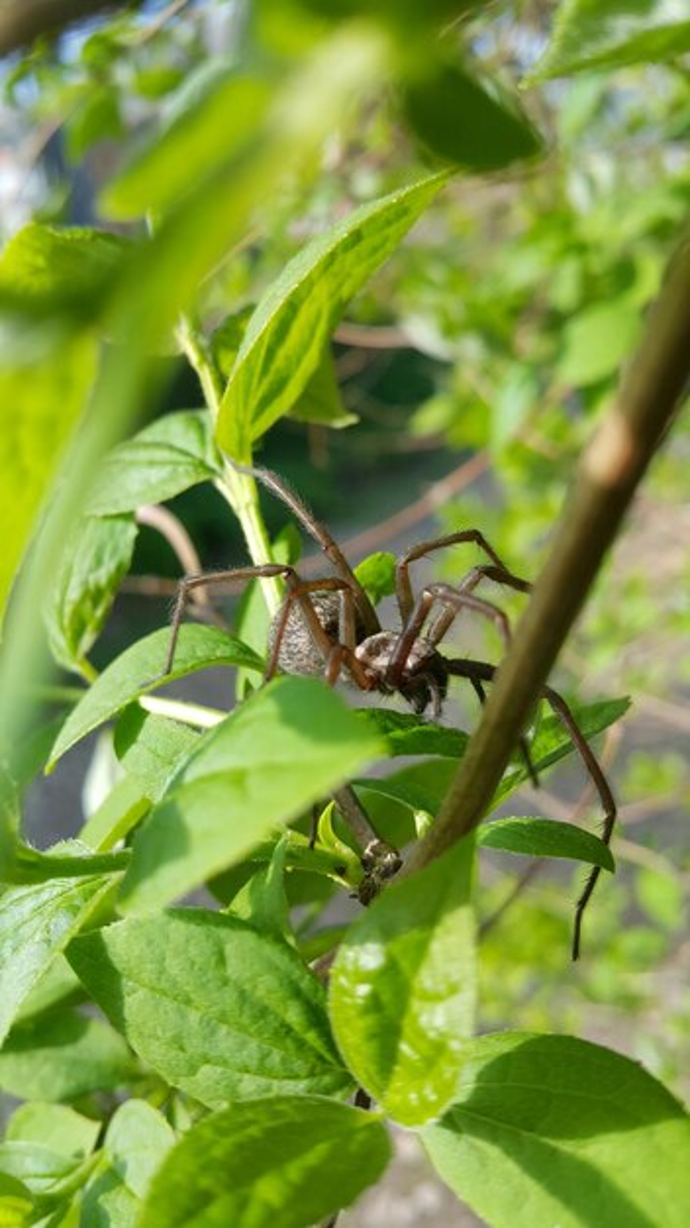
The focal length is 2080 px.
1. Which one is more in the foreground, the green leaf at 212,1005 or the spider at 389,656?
the green leaf
